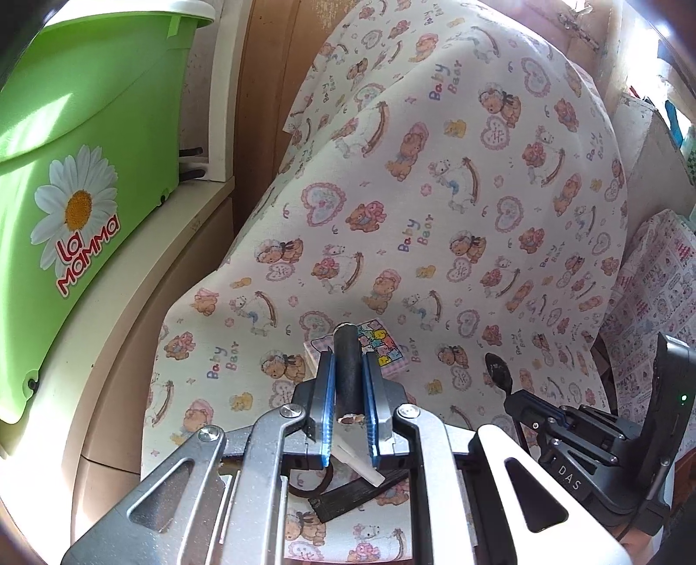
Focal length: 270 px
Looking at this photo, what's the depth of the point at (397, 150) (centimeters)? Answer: Looks like 16.8 cm.
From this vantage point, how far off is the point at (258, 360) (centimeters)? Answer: Maybe 21.3 cm.
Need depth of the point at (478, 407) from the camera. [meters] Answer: Around 0.222 m.
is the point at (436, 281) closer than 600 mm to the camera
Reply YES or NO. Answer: YES
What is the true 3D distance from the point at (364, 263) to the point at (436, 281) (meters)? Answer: Best guess: 0.075 m.
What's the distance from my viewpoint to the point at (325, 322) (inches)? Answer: Roughly 10.0 in.
